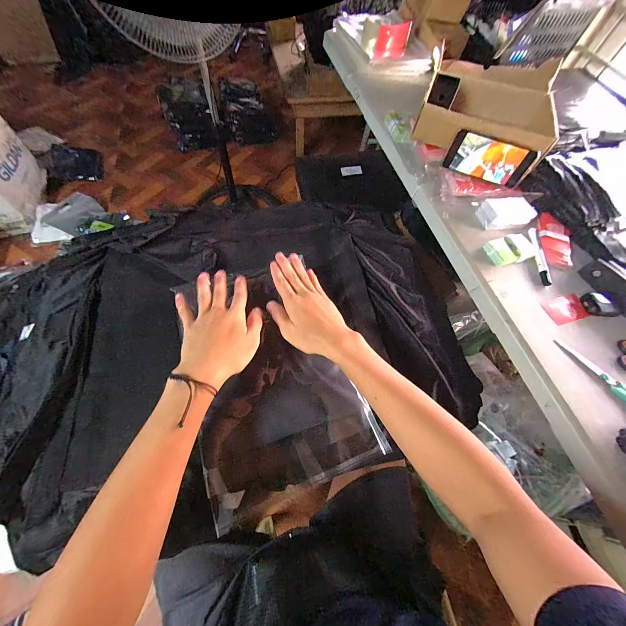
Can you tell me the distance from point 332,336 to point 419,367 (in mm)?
178

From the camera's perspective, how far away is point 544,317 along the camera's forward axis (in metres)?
0.47

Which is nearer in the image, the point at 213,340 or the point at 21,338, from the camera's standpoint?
the point at 213,340

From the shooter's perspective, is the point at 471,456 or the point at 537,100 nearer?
the point at 471,456

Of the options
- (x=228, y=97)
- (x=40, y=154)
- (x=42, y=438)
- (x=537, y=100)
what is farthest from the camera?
(x=228, y=97)

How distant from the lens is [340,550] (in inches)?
16.23

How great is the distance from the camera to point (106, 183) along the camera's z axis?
1514 millimetres

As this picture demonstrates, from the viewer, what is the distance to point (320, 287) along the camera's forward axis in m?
0.45

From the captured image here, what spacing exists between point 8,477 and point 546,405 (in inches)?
28.61

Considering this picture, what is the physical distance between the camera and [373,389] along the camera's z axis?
13.39 inches

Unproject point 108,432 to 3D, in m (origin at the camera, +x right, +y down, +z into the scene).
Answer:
(-0.271, 0.159, 0.351)

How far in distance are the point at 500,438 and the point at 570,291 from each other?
363mm

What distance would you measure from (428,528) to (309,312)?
41.6 centimetres

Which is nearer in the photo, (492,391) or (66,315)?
(66,315)

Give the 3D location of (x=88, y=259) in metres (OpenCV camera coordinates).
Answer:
(-0.403, -0.096, 0.477)

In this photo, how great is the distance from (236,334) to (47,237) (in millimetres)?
1604

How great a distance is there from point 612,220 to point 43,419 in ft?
3.36

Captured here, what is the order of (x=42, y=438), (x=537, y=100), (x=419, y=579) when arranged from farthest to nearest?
(x=537, y=100) → (x=419, y=579) → (x=42, y=438)

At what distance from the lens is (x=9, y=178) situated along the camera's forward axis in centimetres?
124.4

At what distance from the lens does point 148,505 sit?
0.24m

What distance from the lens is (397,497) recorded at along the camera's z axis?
0.48 metres

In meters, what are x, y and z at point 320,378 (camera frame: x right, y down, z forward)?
(0.012, 0.102, 0.412)

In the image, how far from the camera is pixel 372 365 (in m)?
0.35
